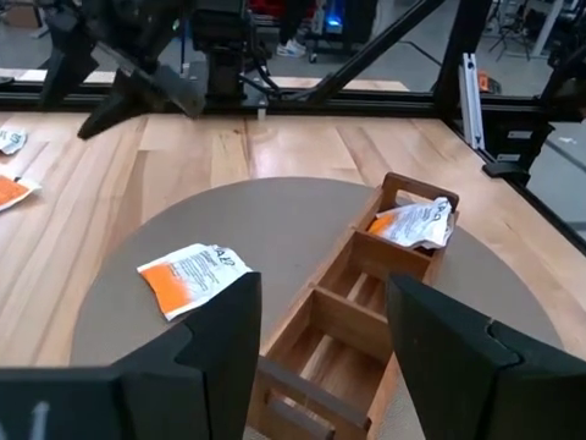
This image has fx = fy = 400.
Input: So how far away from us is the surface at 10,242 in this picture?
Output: Looking through the camera, the surface at 10,242 is about 350 millimetres away.
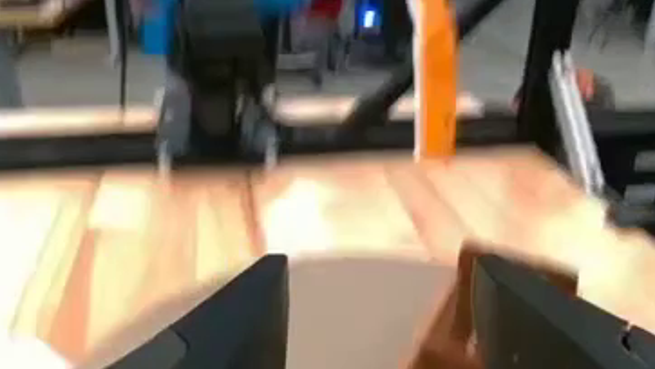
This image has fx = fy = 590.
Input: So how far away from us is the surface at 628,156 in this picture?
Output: Looking through the camera, the surface at 628,156 is about 702 millimetres away.
